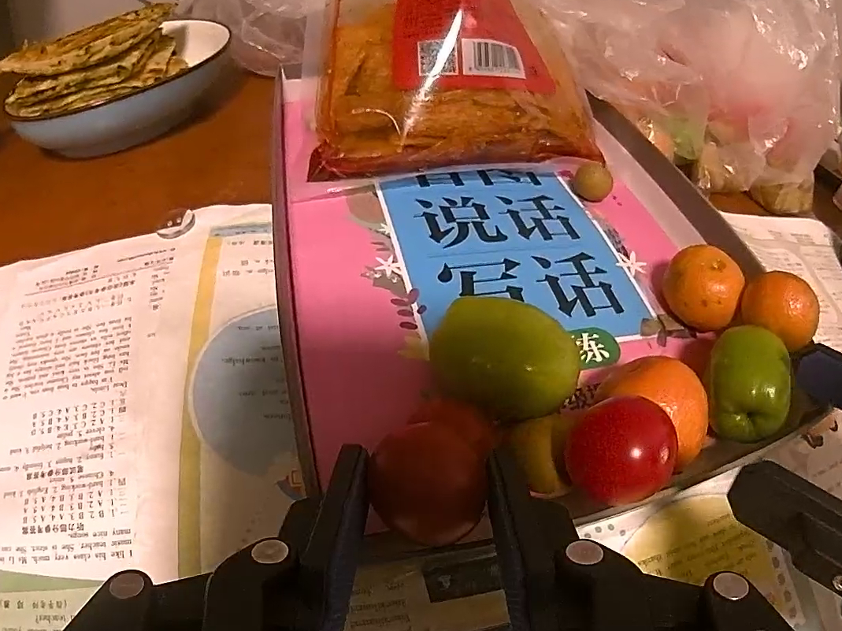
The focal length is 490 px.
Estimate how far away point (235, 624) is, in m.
0.059
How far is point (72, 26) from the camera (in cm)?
74.2
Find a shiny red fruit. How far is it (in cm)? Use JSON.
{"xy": [620, 449], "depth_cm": 11.3}
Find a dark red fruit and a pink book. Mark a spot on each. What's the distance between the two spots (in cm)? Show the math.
Dark red fruit: pixel (430, 491), depth ≈ 10.5 cm
Pink book: pixel (331, 298), depth ≈ 19.5 cm
Gap in the image plane ≈ 6.4 cm
Depth gap = 19.5 − 10.5 = 9.0 cm
Total distance = √(gap in the image plane² + depth gap²) = √(6.4² + 9.0²) = 11.0 cm
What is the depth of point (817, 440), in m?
0.193
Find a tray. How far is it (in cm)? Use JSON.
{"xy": [663, 180], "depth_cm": 26.8}
